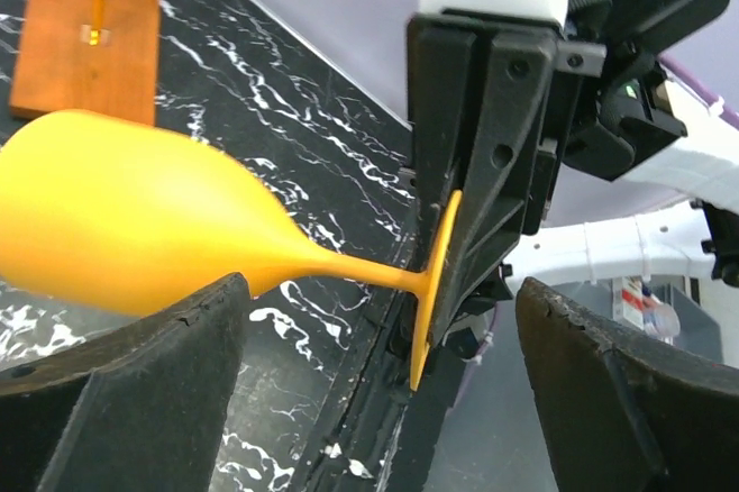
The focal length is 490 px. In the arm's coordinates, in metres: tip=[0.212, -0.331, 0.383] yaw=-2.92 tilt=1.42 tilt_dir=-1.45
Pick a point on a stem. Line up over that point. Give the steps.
Stem: pixel (365, 273)
Spot straight below the gripper: (153, 420)
Error right in the image ≈ 0.012 m
Error up in the image ≈ 0.018 m
Image right, in the arm's axes = (cos(yaw), sin(yaw)) = (cos(-2.92), sin(-2.92)) = (-0.976, -0.220)
Image up, in the arm's axes = (-sin(yaw), cos(yaw)) = (0.220, -0.976)
Move = error right · image right + error up · image up = 0.012 · (-0.976, -0.220) + 0.018 · (0.220, -0.976) = (-0.008, -0.020) m
Goal = tip + move = (0.212, -0.331) + (-0.008, -0.020) = (0.204, -0.351) m
Distance to move = √((-0.008)² + (-0.020)²) = 0.022 m
Lined up to begin with (within 0.02 m)? 0.022 ≥ 0.02, so no
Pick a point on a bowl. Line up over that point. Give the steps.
Bowl: pixel (135, 228)
Spot straight below the gripper: (153, 420)
Error right in the image ≈ -0.068 m
Error up in the image ≈ 0.023 m
Image right, in the arm's axes = (cos(yaw), sin(yaw)) = (cos(-2.92), sin(-2.92)) = (-0.976, -0.220)
Image up, in the arm's axes = (-sin(yaw), cos(yaw)) = (0.220, -0.976)
Move = error right · image right + error up · image up = -0.068 · (-0.976, -0.220) + 0.023 · (0.220, -0.976) = (0.071, -0.007) m
Goal = tip + move = (0.212, -0.331) + (0.071, -0.007) = (0.283, -0.338) m
Distance to move = √(0.071² + (-0.007)²) = 0.071 m
Lined up to begin with (within 0.02 m)? 0.071 ≥ 0.02, so no
